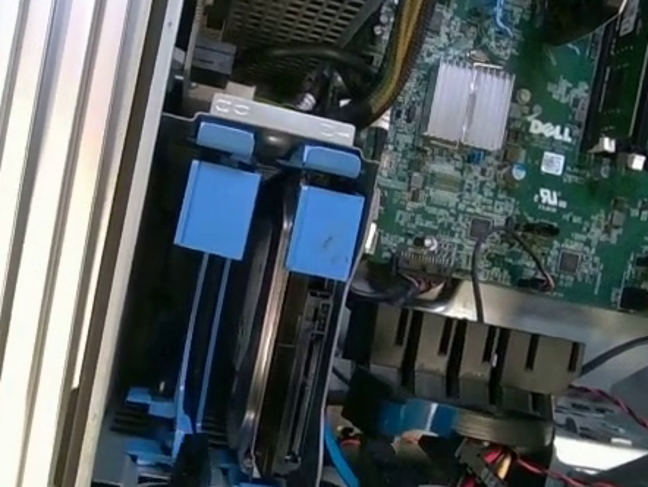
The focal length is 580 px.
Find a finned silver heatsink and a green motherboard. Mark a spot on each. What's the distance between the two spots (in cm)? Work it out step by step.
Finned silver heatsink: at (469, 109), depth ~ 31.4 cm
Green motherboard: at (629, 229), depth ~ 33.7 cm
Difference across the image ~ 12.2 cm
Depth difference = 33.7 - 31.4 = 2.3 cm
Total distance = sqrt(difference across the image**2 + depth difference**2) = sqrt(12.2**2 + 2.3**2) = 12.4 cm
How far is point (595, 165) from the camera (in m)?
0.333
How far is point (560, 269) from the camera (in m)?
0.334
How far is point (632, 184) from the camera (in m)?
0.336
